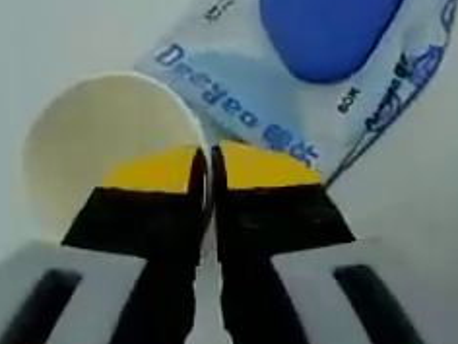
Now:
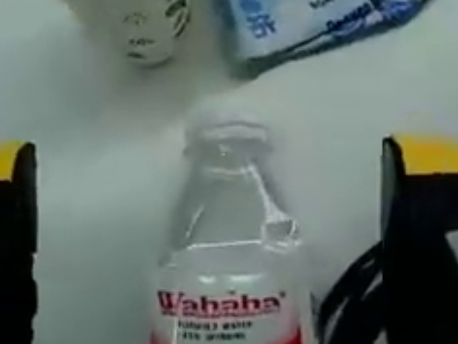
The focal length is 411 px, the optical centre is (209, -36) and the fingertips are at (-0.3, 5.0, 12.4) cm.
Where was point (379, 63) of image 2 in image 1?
[432, 136]
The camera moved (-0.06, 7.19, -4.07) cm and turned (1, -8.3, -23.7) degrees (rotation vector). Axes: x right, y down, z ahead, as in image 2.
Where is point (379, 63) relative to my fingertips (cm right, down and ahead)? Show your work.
In image 1: (432, 136)
Lens distortion: too large to triangulate
Depth by eye ≈ 19.0 cm
Right of the camera ≈ 8.6 cm
Down from the camera ≈ 5.0 cm
From the fingertips = (right, down, depth) - fingertips = (8.6, 5.0, 19.0) - (-0.3, 5.0, 12.4) = (8.9, 0.0, 6.6) cm
Between the fingers? no
